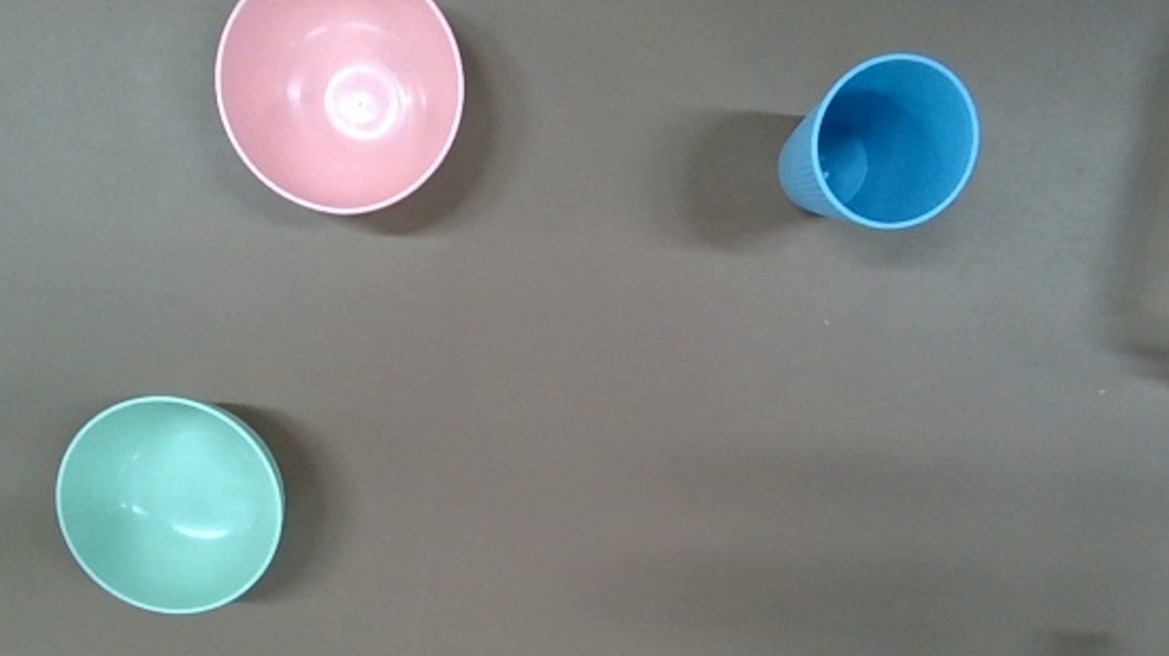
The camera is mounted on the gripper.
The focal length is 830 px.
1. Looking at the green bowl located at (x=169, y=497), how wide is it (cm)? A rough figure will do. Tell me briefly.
13 cm or so.
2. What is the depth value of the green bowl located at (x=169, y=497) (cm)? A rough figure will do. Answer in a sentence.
I'd estimate 54 cm.
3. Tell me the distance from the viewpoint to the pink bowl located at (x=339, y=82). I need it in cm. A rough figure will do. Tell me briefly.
Close to 48 cm.
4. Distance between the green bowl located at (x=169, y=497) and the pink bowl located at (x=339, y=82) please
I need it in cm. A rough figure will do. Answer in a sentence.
I get 28 cm.
